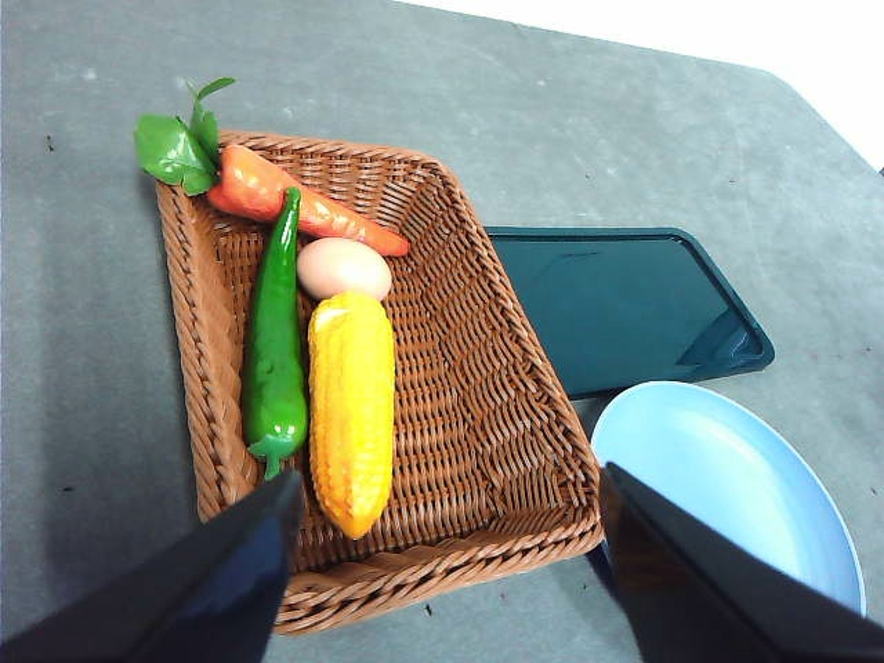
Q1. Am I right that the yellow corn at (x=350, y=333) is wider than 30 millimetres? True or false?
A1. true

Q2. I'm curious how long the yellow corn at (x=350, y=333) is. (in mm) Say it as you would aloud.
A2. one hundred thirty-six millimetres

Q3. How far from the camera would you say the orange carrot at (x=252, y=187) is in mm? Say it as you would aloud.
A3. three hundred seventy-two millimetres

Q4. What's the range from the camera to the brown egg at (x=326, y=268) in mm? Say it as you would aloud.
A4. three hundred eighty-two millimetres

